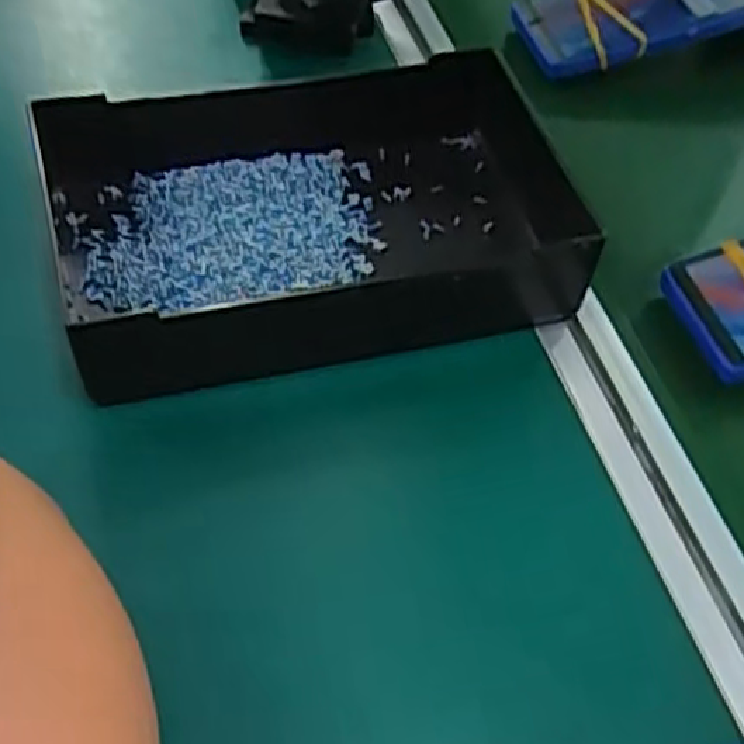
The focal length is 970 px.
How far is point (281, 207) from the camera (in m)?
0.476
